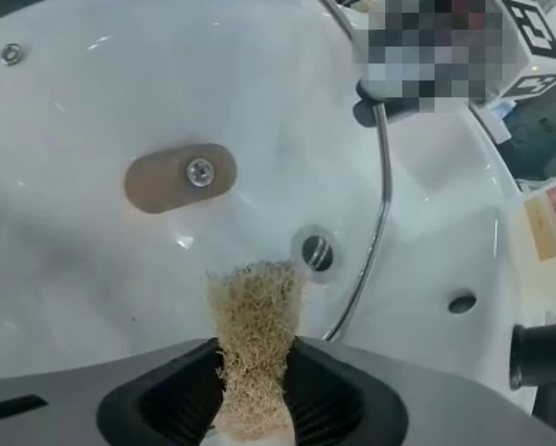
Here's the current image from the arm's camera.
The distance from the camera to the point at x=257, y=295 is 8.5cm.
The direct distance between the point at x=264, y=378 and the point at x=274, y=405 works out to 1.8cm.
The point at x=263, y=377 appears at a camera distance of 8.6cm.
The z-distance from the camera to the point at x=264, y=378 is 8.7cm.
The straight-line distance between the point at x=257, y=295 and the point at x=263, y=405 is 6.1cm.
